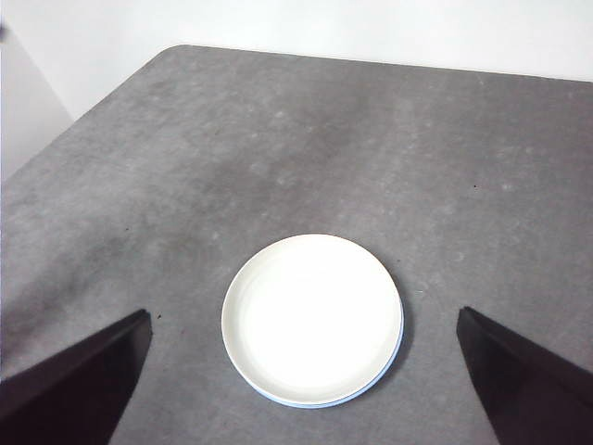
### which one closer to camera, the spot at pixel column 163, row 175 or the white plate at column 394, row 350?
the white plate at column 394, row 350

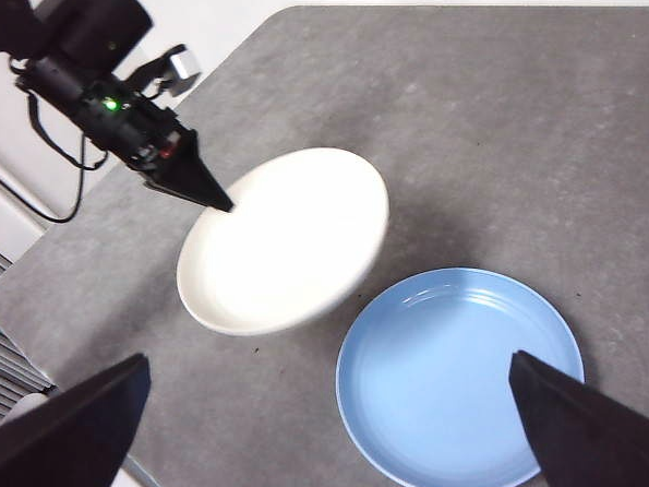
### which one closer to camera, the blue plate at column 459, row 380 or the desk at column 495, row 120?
the blue plate

